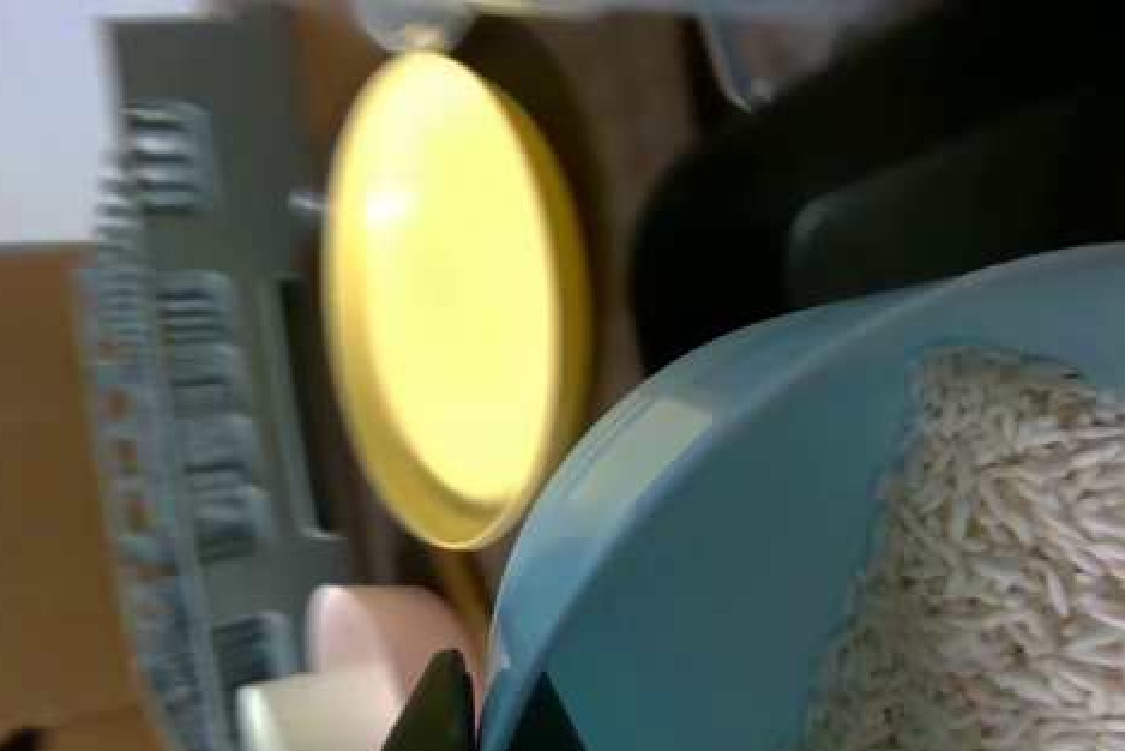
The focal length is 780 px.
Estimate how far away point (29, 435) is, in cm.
98.3
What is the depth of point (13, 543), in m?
0.96
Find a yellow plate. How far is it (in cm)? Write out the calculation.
Location: (452, 243)
Endpoints: (443, 57), (469, 548)
Size in pixels = sqrt((469 - 443)^2 + (548 - 57)^2) = 492 px
Actual size: about 17.6 cm
Depth = focal length * actual size / size in pixels = 780 * 17.6 / 492 = 27.9 cm
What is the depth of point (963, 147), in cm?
14.3
